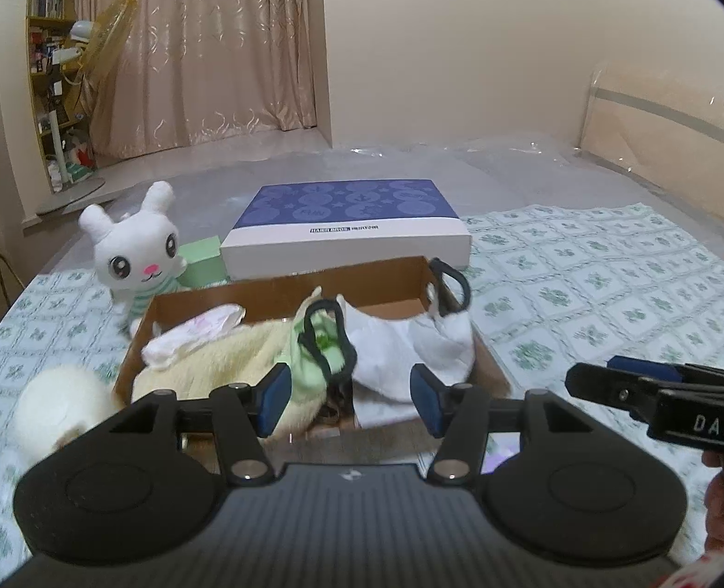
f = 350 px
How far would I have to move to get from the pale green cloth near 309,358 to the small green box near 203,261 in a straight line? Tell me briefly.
I'd say 28.3 cm.

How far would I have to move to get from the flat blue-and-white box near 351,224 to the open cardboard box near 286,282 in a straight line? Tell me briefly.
I'd say 15.7 cm.

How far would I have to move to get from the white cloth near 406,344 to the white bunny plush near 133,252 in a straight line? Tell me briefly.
I'd say 32.2 cm.

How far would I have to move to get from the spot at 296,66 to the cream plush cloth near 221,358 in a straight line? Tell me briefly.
I'd say 175.8 cm.

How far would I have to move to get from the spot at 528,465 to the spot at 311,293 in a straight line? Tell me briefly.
I'd say 36.2 cm.

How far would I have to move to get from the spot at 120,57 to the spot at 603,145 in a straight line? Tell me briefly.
I'd say 257.9 cm.

